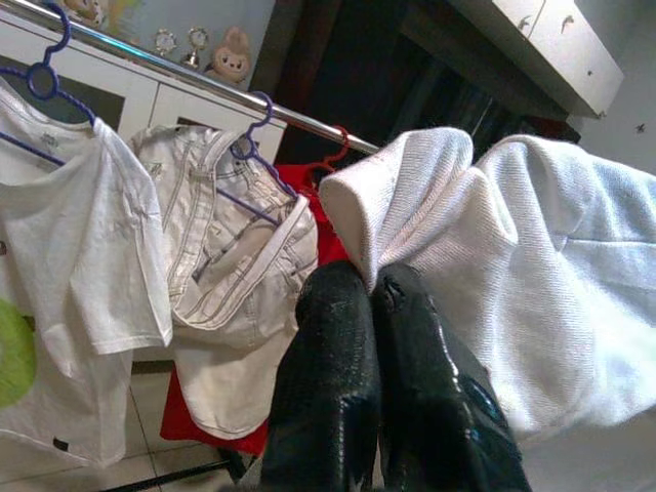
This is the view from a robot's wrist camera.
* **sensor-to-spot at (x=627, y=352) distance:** 127 millimeters
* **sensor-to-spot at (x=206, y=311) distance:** 622 millimeters
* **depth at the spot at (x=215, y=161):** 626 millimeters
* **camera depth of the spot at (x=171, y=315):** 575 millimeters
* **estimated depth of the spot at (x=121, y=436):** 647 millimeters
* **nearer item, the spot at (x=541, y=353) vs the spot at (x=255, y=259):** the spot at (x=541, y=353)
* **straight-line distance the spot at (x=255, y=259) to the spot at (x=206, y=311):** 105 millimeters
